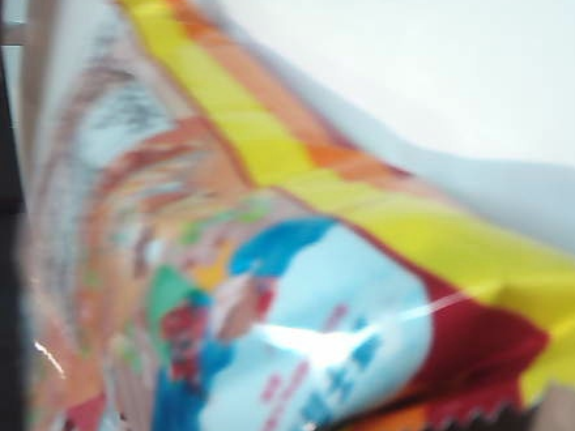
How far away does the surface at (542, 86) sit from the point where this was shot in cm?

8.6 centimetres.

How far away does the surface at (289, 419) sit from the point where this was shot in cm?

7.0 centimetres.

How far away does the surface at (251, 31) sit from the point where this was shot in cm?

17.0 centimetres.

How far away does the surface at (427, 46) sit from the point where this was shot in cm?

10.7 centimetres.

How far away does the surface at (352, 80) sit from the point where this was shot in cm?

12.8 centimetres.

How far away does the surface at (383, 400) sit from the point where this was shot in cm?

7.0 centimetres.

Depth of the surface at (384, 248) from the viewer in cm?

7.5 centimetres.

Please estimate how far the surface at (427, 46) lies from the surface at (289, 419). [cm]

7.1 centimetres.

